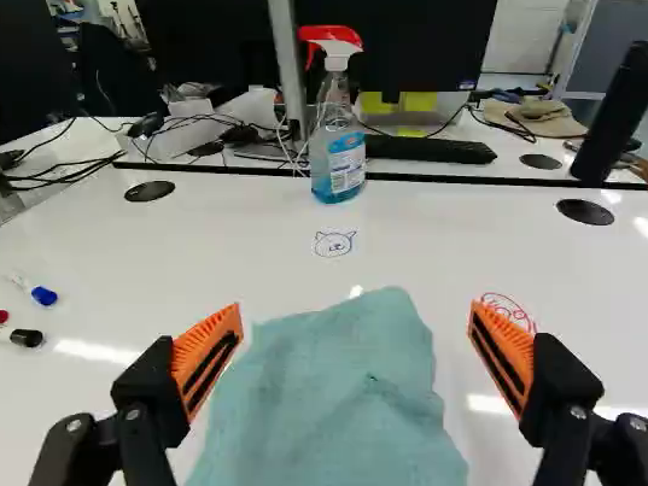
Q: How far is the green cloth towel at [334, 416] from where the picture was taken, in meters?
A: 0.223 meters
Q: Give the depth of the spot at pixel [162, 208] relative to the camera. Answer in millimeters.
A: 554 millimeters
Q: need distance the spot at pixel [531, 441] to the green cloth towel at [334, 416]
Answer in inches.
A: 5.9 inches
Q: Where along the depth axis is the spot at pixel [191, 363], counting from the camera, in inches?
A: 5.3 inches
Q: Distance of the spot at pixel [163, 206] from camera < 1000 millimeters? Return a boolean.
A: true
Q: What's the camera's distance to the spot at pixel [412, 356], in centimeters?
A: 25.9 centimeters
